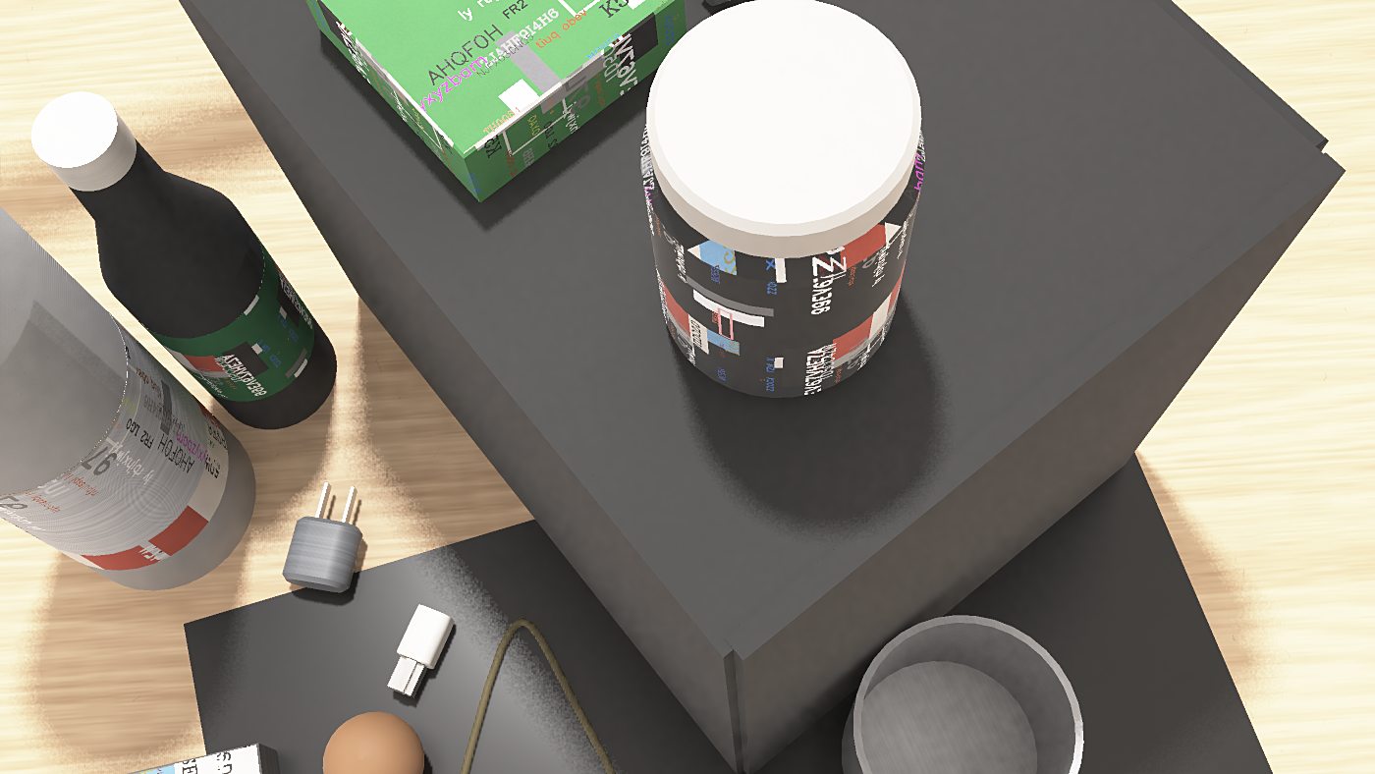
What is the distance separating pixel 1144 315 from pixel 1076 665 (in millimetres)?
286

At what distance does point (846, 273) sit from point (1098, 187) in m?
0.129

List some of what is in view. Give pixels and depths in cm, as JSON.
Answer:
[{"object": "plug", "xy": [419, 648], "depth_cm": 66.3}, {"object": "charger", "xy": [324, 549], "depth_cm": 67.6}]

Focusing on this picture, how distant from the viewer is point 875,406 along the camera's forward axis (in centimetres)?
41.4

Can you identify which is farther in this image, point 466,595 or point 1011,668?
point 466,595

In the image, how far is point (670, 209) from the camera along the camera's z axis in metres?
0.343

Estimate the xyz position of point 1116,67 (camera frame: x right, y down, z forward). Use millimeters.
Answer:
(129, -96, 448)

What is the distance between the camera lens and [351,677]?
2.214 feet

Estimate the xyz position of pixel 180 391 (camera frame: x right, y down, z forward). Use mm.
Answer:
(-214, 2, 629)

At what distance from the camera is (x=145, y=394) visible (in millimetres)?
581

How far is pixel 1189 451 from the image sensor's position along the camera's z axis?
2.282 feet

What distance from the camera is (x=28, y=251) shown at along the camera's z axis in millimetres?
496

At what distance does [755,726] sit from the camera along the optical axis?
52.1 centimetres

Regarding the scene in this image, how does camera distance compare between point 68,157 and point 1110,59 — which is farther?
point 68,157

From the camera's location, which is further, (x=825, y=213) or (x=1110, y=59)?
(x=1110, y=59)

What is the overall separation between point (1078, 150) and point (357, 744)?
0.382 metres

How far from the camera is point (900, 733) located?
65.1cm

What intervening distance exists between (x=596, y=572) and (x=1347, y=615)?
1.123 feet
